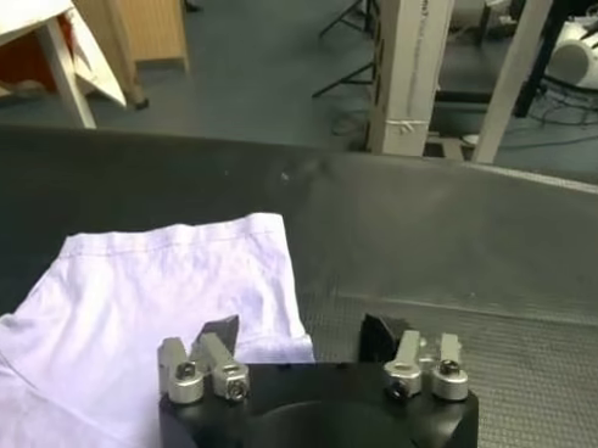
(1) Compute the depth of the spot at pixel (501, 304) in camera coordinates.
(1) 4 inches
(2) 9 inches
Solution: 2
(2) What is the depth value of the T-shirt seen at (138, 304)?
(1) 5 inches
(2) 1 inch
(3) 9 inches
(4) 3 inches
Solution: 3
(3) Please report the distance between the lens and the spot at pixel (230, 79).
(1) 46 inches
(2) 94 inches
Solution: 2
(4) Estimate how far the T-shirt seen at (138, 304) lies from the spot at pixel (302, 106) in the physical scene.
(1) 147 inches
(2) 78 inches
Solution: 2
